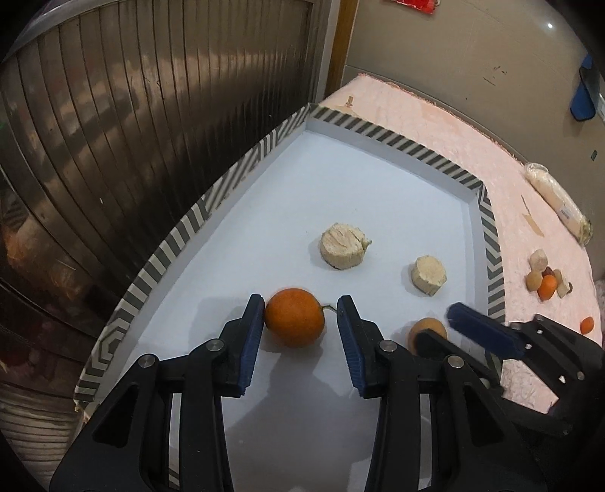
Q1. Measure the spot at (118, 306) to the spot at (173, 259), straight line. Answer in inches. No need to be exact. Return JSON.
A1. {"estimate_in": 2}

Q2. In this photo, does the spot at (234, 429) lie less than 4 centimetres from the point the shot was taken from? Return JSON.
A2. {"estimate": false}

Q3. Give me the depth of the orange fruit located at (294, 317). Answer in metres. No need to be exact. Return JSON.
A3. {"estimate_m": 0.11}

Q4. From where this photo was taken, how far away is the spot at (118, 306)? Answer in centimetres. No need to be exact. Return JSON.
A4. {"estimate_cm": 9}

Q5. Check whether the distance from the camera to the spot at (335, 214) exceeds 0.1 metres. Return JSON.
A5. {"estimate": true}

